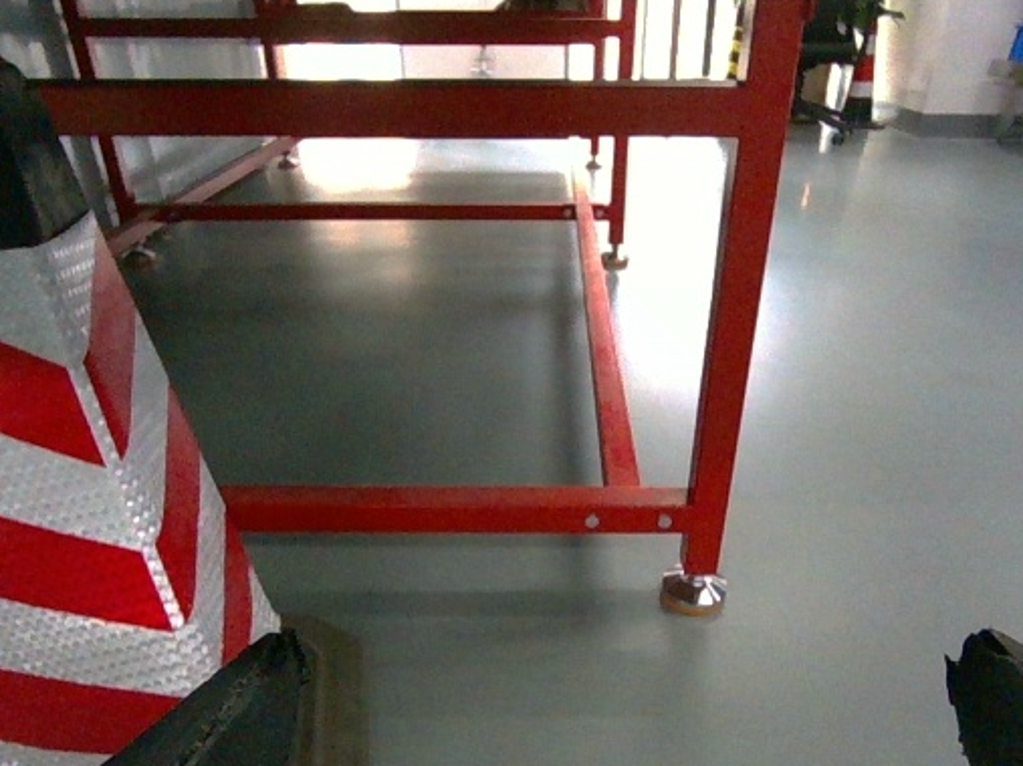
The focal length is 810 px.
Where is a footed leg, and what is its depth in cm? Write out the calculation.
Pixel: (697, 589)
Edge pixels: (660, 589), (725, 598)
Size in the image = √((725 − 660)² + (598 − 589)²) = 66 px
Actual size ≈ 7.7 cm
Distance from the camera = focal length × actual size ÷ size in the image = 810 × 7.7 ÷ 66 = 94.5 cm
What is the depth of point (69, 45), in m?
1.859
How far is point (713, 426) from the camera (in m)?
0.826
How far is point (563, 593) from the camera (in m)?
0.982
